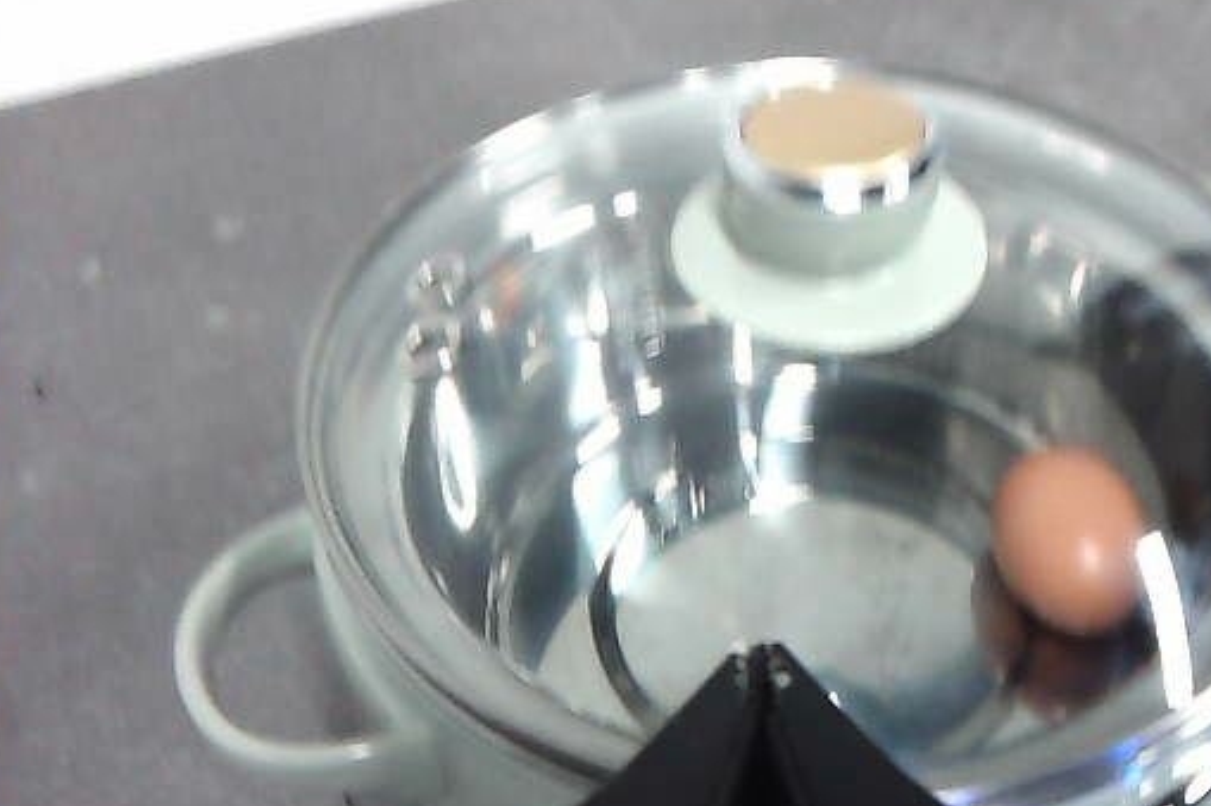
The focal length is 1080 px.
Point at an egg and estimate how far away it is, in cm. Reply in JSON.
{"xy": [1067, 519], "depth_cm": 29.4}
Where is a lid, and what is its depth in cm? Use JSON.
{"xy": [940, 509], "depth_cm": 36.0}
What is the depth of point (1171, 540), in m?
0.266
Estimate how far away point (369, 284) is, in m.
0.274
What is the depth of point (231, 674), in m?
0.376
